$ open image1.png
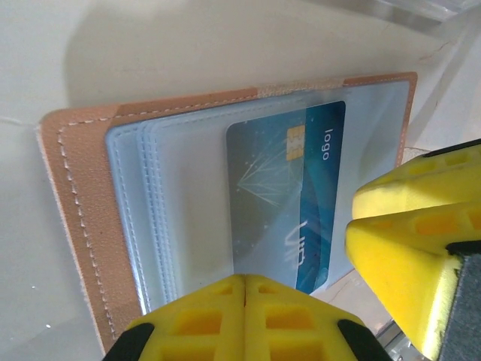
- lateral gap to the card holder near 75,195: Left 3.8 cm.
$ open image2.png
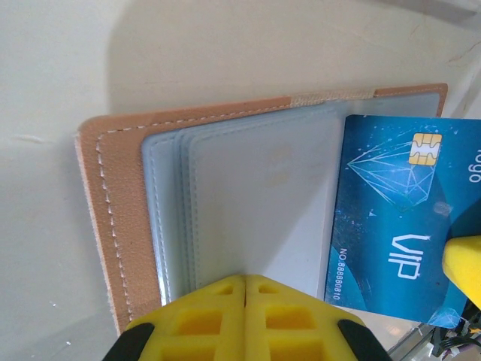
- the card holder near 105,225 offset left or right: Left 3.2 cm.
